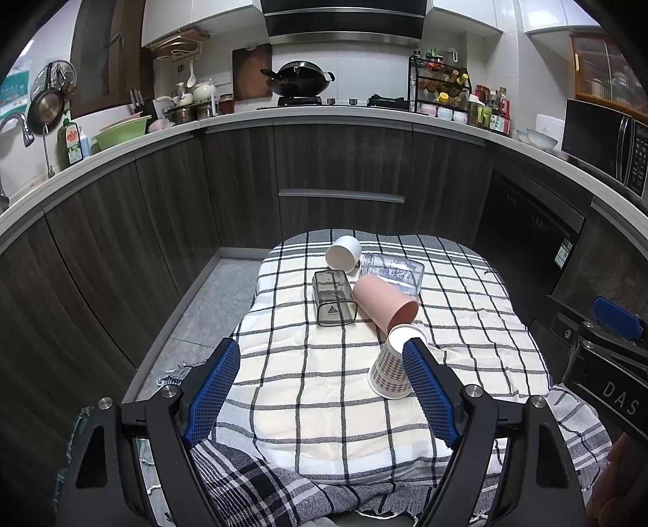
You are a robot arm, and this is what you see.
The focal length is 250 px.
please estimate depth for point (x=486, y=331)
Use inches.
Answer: 15.7 inches
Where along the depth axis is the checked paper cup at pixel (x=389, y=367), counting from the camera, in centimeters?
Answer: 29.0 centimeters
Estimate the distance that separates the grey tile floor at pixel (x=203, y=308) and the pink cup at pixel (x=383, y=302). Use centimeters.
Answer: 101.1 centimeters
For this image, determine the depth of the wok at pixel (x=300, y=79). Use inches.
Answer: 36.2 inches
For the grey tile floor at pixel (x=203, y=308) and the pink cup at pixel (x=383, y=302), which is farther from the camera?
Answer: The grey tile floor
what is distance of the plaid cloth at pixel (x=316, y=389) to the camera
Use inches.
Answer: 13.0 inches
